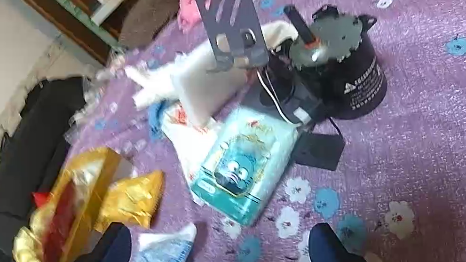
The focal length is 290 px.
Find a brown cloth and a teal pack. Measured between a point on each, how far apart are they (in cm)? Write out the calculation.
Brown cloth: at (156, 7), depth ≈ 61.1 cm
Teal pack: at (242, 169), depth ≈ 19.7 cm
Difference across the image ≈ 38.2 cm
Depth difference = 61.1 - 19.7 = 41.4 cm
Total distance = √(difference across the image² + depth difference²) = √(38.2² + 41.4²) = 56.3 cm
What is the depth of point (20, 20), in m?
1.401
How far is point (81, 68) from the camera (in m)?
1.723
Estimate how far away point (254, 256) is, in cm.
18.0
